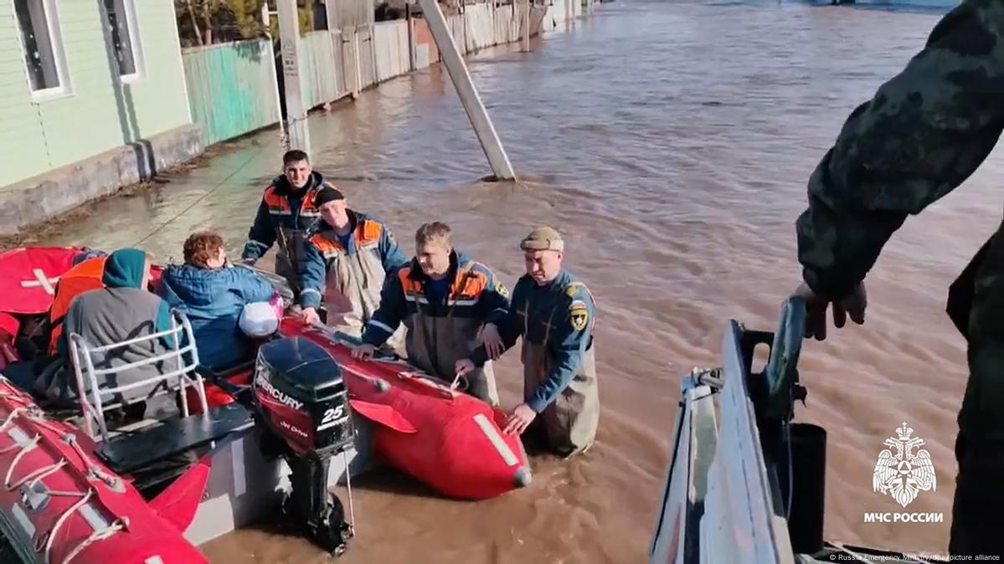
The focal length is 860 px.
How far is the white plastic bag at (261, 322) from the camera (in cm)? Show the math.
Endpoints: (238, 320), (279, 320)
Actual span: about 22.1 cm
Span in pixels = 279 - 238 = 41 px
Distance = focal length * actual span / span in pixels = 860 * 22.1 / 41 = 463.6 cm
